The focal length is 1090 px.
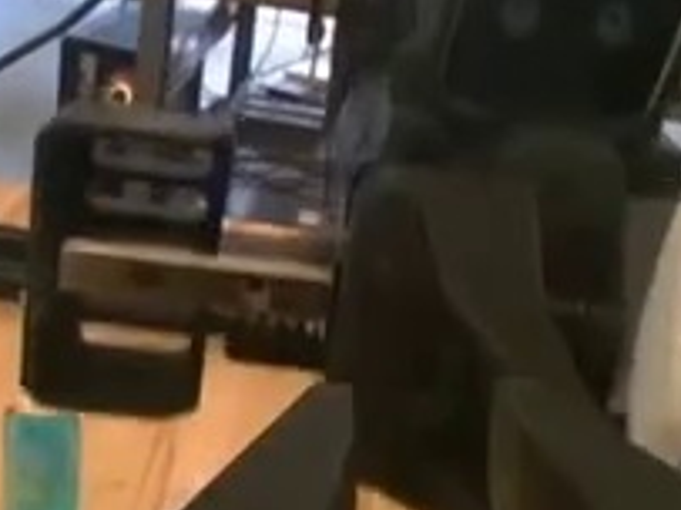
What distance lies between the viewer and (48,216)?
19.2 cm

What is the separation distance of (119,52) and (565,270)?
8.129 ft

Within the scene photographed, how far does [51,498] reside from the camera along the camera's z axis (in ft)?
1.73

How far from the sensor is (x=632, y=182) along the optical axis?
0.693 feet

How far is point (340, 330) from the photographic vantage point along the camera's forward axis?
0.615 ft

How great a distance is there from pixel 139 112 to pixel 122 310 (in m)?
0.04

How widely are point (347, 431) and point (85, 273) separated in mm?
114

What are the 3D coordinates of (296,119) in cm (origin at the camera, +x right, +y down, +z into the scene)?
(-11.5, -35.5, 282.3)

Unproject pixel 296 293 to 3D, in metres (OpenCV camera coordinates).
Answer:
(-0.008, 0.007, 0.199)

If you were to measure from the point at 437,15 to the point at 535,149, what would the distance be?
3.1 centimetres

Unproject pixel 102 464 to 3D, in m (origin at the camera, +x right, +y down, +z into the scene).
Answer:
(-0.129, 0.113, 0.591)

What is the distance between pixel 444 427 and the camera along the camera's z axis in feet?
0.59

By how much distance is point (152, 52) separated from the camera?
203.7 cm

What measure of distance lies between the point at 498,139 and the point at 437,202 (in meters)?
0.04

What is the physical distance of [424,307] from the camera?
0.18m

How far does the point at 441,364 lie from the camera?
7.12 inches

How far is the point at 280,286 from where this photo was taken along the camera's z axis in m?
0.20
